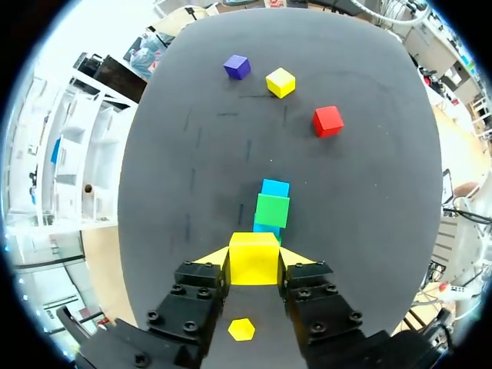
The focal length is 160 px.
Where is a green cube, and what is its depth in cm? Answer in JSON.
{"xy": [272, 207], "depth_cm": 15.1}
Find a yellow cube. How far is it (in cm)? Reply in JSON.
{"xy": [280, 82], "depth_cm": 18.5}
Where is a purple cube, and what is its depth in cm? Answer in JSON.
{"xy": [238, 68], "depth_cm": 20.4}
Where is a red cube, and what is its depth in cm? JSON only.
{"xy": [327, 119], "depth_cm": 17.1}
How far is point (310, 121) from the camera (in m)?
0.20
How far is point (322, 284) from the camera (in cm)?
6.3
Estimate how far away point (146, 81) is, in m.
1.21
